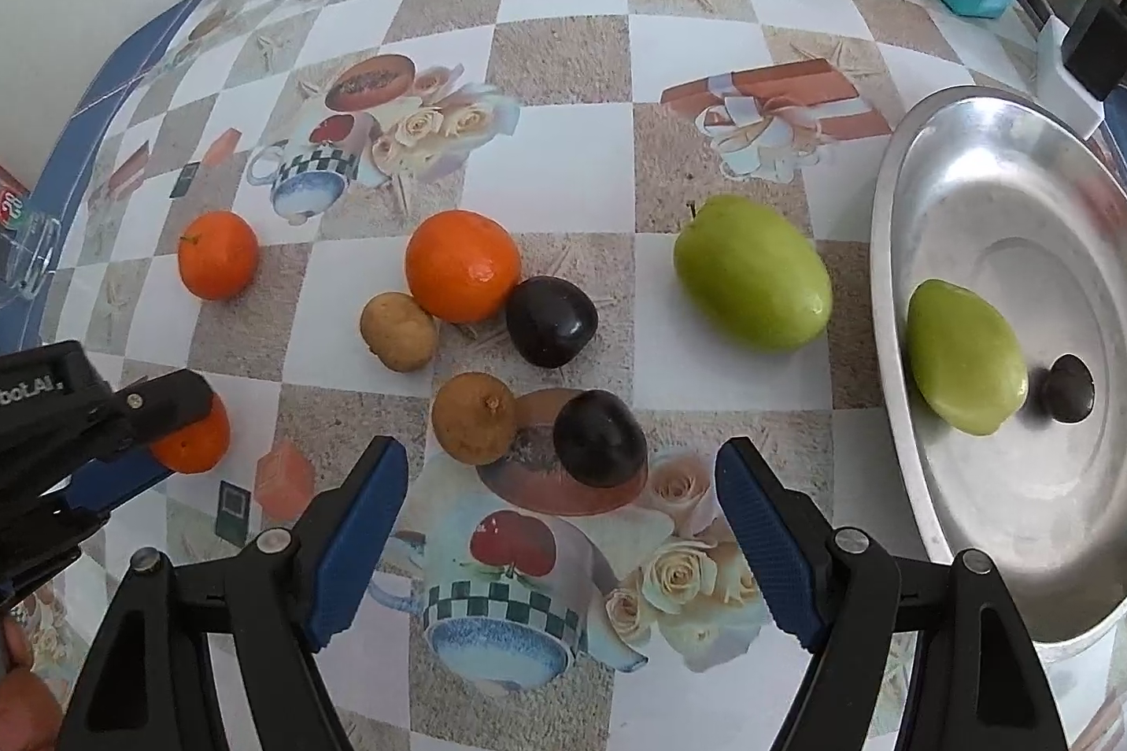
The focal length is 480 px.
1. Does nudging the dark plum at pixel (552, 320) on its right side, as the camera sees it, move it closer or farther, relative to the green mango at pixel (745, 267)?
farther
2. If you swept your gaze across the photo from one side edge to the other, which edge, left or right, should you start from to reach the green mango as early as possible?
right
